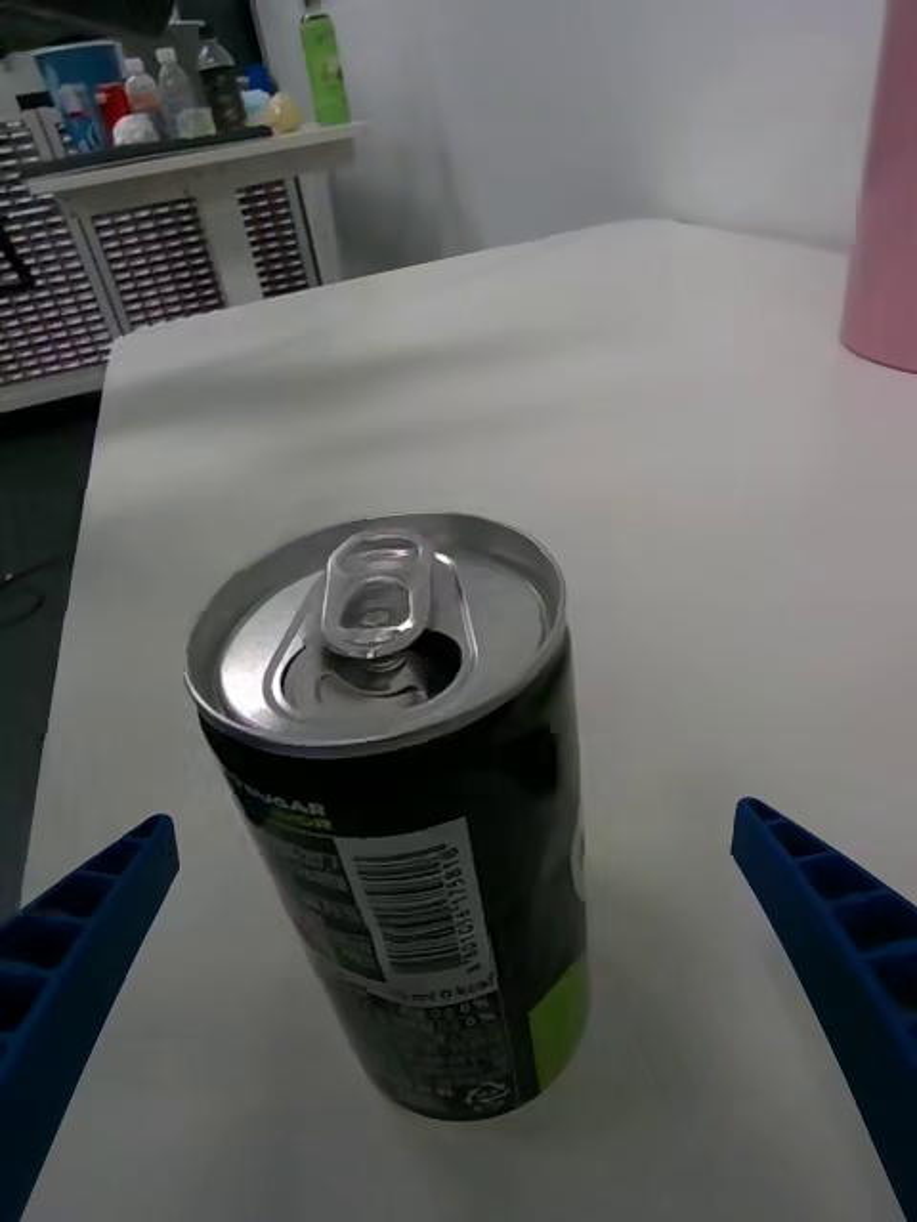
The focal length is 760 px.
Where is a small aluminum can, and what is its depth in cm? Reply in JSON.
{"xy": [405, 745], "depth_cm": 8.5}
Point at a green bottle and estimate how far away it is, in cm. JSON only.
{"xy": [319, 44], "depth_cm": 135.0}
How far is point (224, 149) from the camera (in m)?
1.277
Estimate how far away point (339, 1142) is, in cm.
14.1
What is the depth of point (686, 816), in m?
0.192
